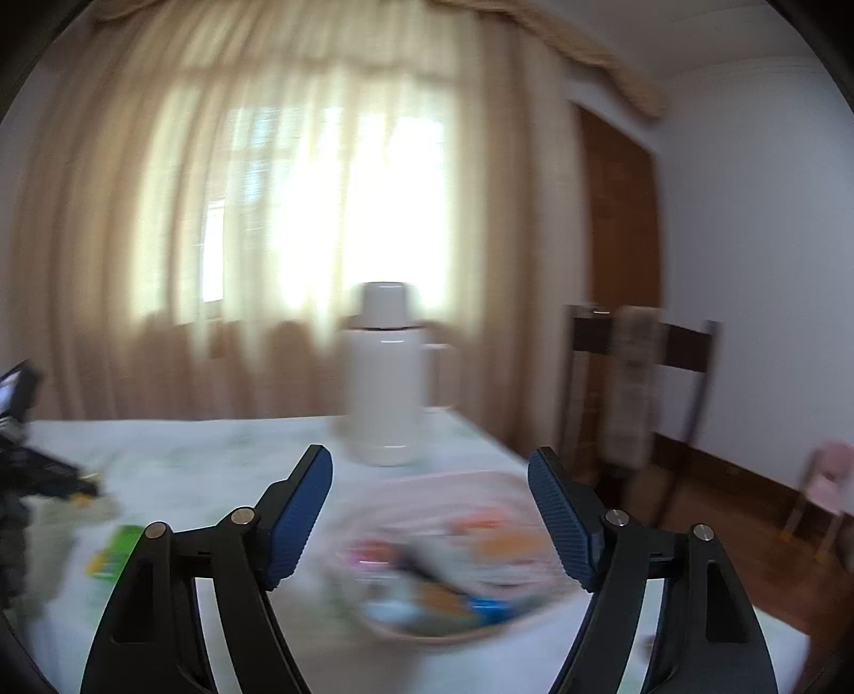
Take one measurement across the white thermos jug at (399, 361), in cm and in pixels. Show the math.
True size ≈ 24.5 cm
Endpoints: (399, 283), (399, 464)
Apparent size = 464 - 283 = 181 px
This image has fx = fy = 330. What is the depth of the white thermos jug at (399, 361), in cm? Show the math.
Depth = focal length × true size / apparent size = 330 × 24.5 / 181 = 44.7 cm
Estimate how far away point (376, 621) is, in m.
0.13
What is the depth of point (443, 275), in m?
1.06
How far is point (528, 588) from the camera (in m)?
0.18
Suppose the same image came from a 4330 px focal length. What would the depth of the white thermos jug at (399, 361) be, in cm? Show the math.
Depth = focal length × true size / apparent size = 4330 × 24.5 / 181 = 586.1 cm
